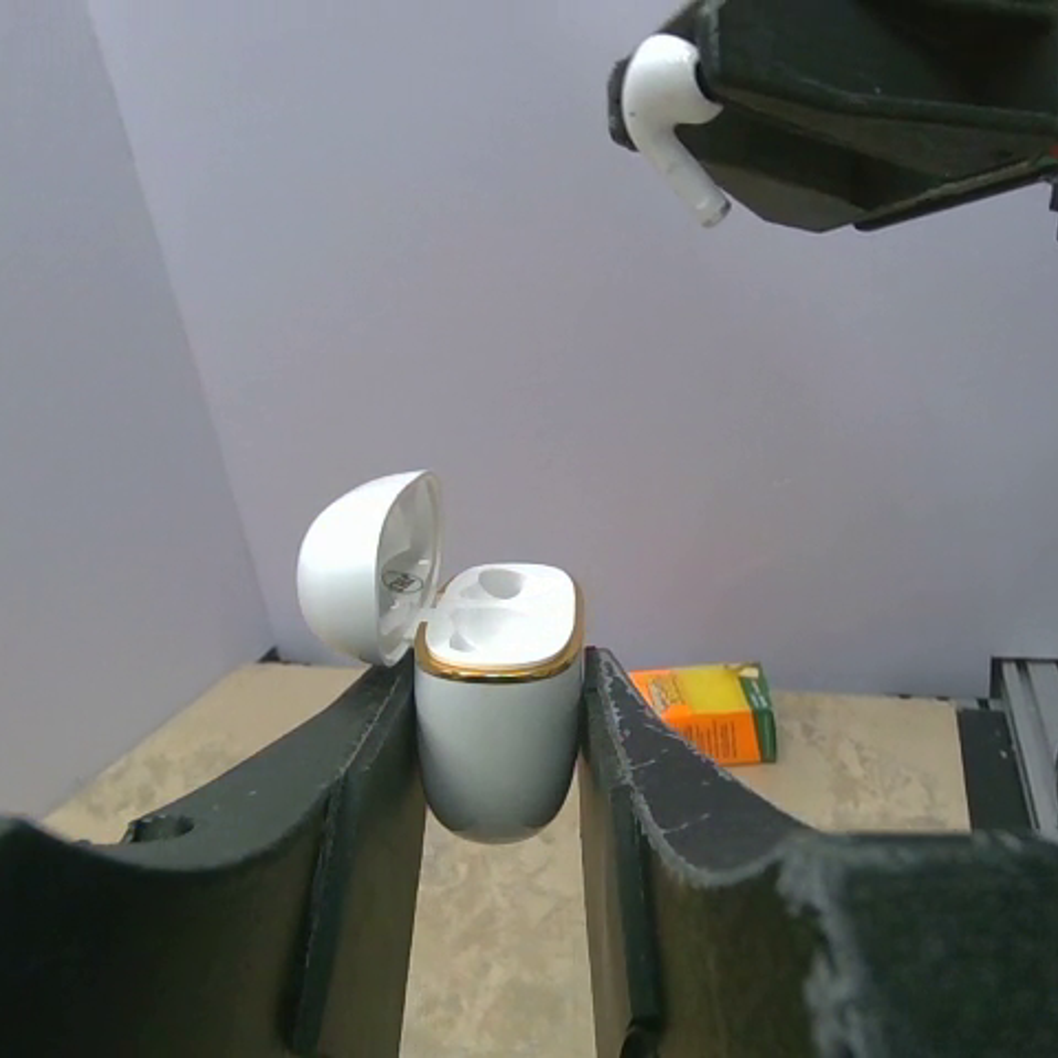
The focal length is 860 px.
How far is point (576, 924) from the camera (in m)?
0.515
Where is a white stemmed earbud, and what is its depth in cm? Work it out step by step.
Position in the image: (662, 98)
Endpoints: (641, 44), (718, 219)
Span in pixels = √((718 − 641)² + (219 − 44)²) = 191 px
Actual span ≈ 3.2 cm
Depth = focal length × actual span ÷ span in pixels = 860 × 3.2 ÷ 191 = 14.4 cm
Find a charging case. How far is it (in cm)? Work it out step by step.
Position in the image: (497, 638)
Endpoints: (363, 485), (566, 790)
Span in pixels = √((566 − 363)² + (790 − 485)²) = 366 px
Actual span ≈ 4.9 cm
Depth = focal length × actual span ÷ span in pixels = 860 × 4.9 ÷ 366 = 11.5 cm
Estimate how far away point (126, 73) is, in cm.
76.9
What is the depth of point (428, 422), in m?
0.800
